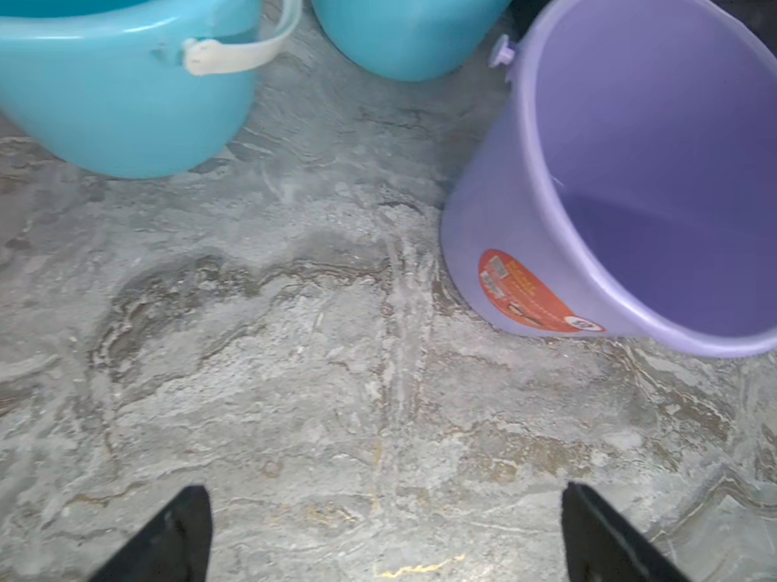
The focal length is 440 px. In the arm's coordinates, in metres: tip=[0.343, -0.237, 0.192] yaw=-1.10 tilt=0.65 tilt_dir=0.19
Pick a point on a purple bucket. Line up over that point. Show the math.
Purple bucket: pixel (676, 165)
Spot straight below the gripper: (329, 393)
Gap right in the picture ≈ 0.234 m
Gap up in the picture ≈ 0.144 m
Picture right, in the arm's axes = (cos(yaw), sin(yaw)) = (cos(-1.10), sin(-1.10)) = (0.454, -0.891)
Picture up, in the arm's axes = (-sin(yaw), cos(yaw)) = (0.891, 0.454)
Move = gap right × picture right + gap up × picture up = 0.234 × (0.454, -0.891) + 0.144 × (0.891, 0.454) = (0.235, -0.143) m
Goal = tip + move = (0.343, -0.237) + (0.235, -0.143) = (0.578, -0.380) m
Length of the move = √(0.235² + (-0.143)²) = 0.275 m
Already lined up (within 0.02 m)? 0.275 ≥ 0.02, so no
